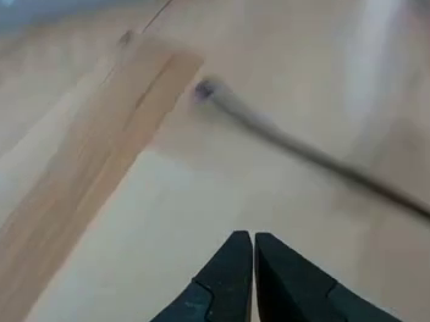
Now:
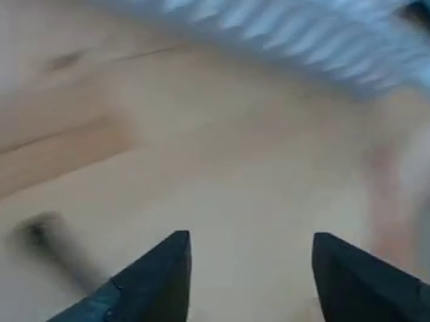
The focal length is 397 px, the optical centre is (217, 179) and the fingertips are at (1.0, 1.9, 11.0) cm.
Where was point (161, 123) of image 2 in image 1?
[209, 37]
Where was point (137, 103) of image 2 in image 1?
[185, 35]
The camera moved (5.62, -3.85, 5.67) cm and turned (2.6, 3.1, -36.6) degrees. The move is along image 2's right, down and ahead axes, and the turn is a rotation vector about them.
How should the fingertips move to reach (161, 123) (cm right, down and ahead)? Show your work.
Match in image 1: (209, 37)
Lens distortion: small
With the camera's turn undone = (209, 37) rotated by (-2.6, -3.1, 36.6) degrees = (268, 72)
Disparity in x = 268 - 161 = 107 px
Pixels from centre = 268 - 217 = 51 px
Depth = (focal length * move right - pixels from centre * move ahead) / disparity = (397 * 5.62 - 51 * 5.67) / 107 = (2231.14 - 289.17) / 107 = 1941.97 / 107 = 18.1 cm
Right of the camera = (x - centre x) * depth / focal length = (161 - 217) * 18.1 / 397 = -2.6 cm
Down from the camera = (y - centre y) * depth / focal length = (123 - 179) * 18.1 / 397 = -2.6 cm
From the fingertips = (right, down, depth) - fingertips = (-2.6, -2.6, 18.1) - (1.0, 1.9, 11.0) = (-3.6, -4.5, 7.1) cm
Between the fingers? no
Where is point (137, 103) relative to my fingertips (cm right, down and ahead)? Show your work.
Match in image 1: (185, 35)
Lens distortion: small
With the camera's turn undone = (185, 35) rotated by (-2.6, -3.1, 36.6) degrees = (251, 57)
Disparity in x = 251 - 137 = 114 px
Pixels from centre = 251 - 217 = 34 px
Depth = (focal length * move right - pixels from centre * move ahead) / disparity = (397 * 5.62 - 34 * 5.67) / 114 = (2231.14 - 192.78) / 114 = 2038.36 / 114 = 17.9 cm
Right of the camera = (x - centre x) * depth / focal length = (137 - 217) * 17.9 / 397 = -3.6 cm
Down from the camera = (y - centre y) * depth / focal length = (103 - 179) * 17.9 / 397 = -3.4 cm
From the fingertips = (right, down, depth) - fingertips = (-3.6, -3.4, 17.9) - (1.0, 1.9, 11.0) = (-4.6, -5.3, 6.9) cm
Between the fingers? no
